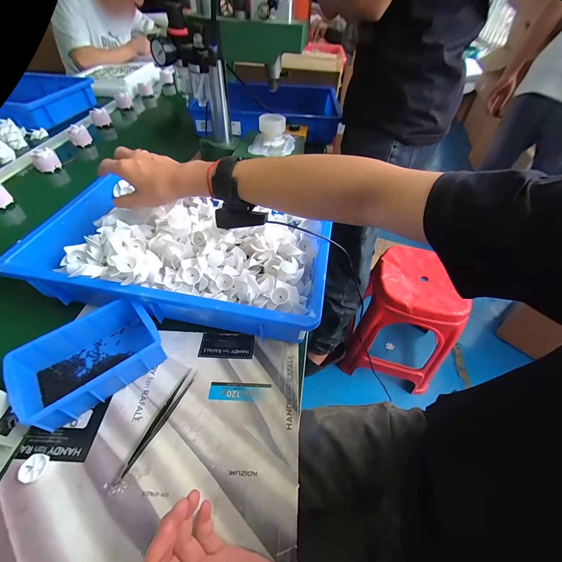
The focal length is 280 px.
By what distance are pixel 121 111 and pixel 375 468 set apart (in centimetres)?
125.7

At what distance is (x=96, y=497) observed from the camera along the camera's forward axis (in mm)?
274

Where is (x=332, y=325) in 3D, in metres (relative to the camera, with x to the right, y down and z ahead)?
(0.177, 0.151, 0.947)

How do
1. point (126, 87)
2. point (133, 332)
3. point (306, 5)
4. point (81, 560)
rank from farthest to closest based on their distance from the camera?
point (126, 87)
point (306, 5)
point (133, 332)
point (81, 560)

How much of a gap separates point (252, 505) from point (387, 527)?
0.23m

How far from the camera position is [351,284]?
32.90 inches

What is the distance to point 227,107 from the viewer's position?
2.112 feet

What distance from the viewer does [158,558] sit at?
0.619 feet

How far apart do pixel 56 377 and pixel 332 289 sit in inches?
26.69

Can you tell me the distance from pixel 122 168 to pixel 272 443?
15.53 inches

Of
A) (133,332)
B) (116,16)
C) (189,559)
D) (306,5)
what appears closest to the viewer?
(189,559)

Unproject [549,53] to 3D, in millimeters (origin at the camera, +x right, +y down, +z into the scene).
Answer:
(993, -842, 1029)

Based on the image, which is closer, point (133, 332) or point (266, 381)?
point (266, 381)

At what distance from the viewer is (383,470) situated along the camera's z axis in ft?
1.31

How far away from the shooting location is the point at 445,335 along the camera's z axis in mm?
852

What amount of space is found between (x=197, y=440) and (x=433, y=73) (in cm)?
79.1

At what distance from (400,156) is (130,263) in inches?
24.39

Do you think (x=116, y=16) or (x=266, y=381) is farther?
(x=116, y=16)

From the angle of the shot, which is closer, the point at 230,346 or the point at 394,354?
the point at 230,346

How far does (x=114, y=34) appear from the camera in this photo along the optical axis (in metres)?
1.40

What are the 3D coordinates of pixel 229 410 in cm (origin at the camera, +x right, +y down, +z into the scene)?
(-6.1, 15.3, 32.9)

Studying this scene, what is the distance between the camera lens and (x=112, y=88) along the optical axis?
1040 millimetres

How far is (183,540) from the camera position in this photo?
9.03 inches
